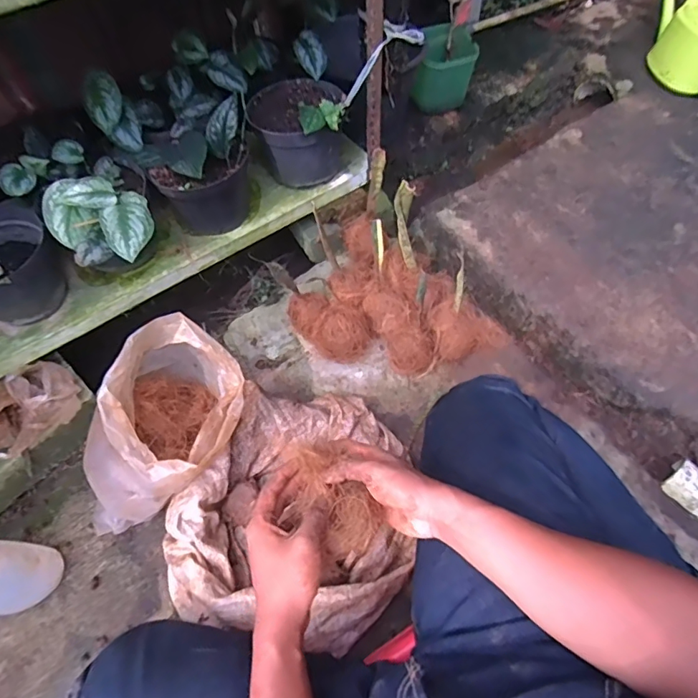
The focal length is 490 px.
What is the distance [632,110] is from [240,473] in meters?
1.286

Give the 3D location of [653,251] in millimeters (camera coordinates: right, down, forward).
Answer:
(684, -218, 1093)

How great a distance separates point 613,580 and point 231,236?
76.7cm

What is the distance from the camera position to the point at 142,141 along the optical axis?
0.829 meters

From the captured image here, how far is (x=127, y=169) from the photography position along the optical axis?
2.668 ft

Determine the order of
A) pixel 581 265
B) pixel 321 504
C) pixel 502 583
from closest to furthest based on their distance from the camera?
pixel 502 583
pixel 321 504
pixel 581 265

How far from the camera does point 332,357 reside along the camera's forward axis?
0.887 m

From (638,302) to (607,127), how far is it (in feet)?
1.674

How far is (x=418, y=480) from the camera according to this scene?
483mm

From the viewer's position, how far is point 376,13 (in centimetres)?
73.6

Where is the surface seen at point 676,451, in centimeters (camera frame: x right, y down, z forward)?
(61.3, 19.2, 91.1)

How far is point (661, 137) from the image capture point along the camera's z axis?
1197 millimetres

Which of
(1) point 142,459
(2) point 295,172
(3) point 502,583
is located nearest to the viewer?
(3) point 502,583

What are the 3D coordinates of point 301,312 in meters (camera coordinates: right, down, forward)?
(-0.088, -0.068, 0.898)

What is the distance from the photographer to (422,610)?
506 millimetres

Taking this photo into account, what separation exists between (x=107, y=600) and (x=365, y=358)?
56.4cm

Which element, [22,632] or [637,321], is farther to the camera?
[637,321]

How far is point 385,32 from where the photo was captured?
2.484 feet

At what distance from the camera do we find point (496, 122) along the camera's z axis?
1415mm

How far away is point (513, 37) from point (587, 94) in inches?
10.92

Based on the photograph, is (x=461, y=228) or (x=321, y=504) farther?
(x=461, y=228)

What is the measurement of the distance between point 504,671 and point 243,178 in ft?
2.714

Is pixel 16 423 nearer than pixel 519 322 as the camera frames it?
Yes
